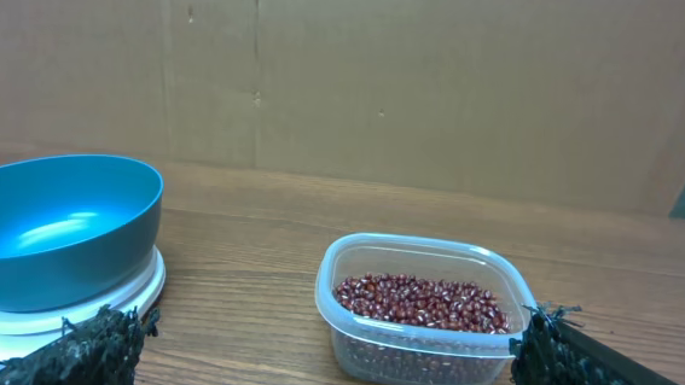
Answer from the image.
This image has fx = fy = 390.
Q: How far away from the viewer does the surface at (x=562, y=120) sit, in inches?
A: Around 22.2 in.
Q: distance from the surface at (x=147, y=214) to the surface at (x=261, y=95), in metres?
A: Around 0.338 m.
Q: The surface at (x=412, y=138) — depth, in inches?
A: Around 23.6 in.
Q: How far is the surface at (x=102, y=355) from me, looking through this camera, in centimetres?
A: Around 7.8 cm.
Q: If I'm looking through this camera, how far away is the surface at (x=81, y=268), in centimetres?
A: Around 26.4 cm.
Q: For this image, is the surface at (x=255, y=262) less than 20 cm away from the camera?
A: No.
